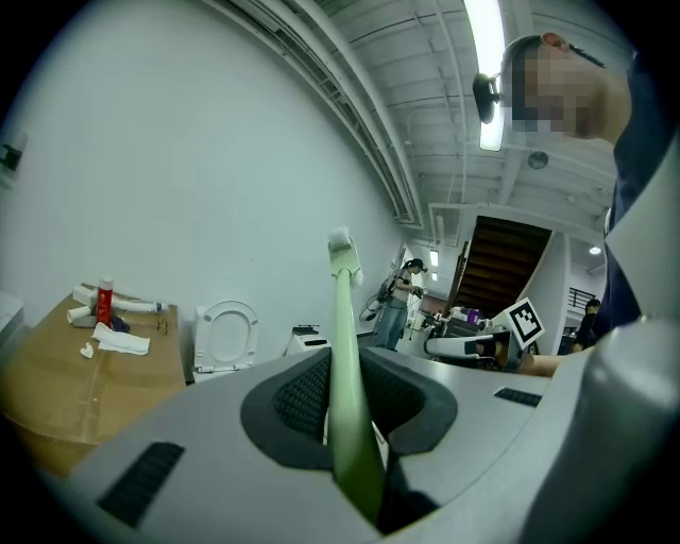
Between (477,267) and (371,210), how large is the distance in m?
2.363

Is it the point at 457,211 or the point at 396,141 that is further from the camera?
the point at 457,211

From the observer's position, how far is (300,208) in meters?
1.196

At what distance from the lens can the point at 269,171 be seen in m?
0.915

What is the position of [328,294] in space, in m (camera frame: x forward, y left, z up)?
(1.721, 0.130, -0.256)

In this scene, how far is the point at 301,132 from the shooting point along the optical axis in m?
0.984

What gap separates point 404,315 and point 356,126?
241.3 centimetres

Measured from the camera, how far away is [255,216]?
93.6 centimetres

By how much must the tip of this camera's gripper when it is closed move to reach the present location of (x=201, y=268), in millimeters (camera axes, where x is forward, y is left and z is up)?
(629, 794, 70)

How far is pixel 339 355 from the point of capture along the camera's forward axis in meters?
0.098

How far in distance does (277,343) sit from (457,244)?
3683 millimetres

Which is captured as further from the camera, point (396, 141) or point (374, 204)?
point (374, 204)

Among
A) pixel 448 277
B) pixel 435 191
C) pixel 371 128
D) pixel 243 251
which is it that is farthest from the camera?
pixel 448 277

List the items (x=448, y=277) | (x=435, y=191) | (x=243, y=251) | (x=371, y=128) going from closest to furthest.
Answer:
(x=243, y=251) → (x=371, y=128) → (x=435, y=191) → (x=448, y=277)

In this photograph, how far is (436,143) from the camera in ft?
4.366

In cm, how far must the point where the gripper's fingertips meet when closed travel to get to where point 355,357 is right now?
1.3

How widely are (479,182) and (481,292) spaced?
2217 mm

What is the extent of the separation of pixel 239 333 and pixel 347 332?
3.082ft

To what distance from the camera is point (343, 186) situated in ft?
4.980

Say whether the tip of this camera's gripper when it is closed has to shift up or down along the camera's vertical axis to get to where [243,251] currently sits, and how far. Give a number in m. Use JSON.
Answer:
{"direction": "up", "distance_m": 0.181}

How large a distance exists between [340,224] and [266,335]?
4.108ft

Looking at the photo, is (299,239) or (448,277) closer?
(299,239)

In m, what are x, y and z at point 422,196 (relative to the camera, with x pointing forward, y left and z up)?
(2.144, -1.228, 1.137)

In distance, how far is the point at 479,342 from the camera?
7.13 inches

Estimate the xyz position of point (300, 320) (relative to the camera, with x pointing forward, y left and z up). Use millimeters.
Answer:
(1462, 385, -467)

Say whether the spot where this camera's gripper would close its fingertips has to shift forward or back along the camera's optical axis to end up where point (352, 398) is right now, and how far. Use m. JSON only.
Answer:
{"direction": "back", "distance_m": 0.031}

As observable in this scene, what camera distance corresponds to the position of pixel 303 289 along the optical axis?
141.7 centimetres
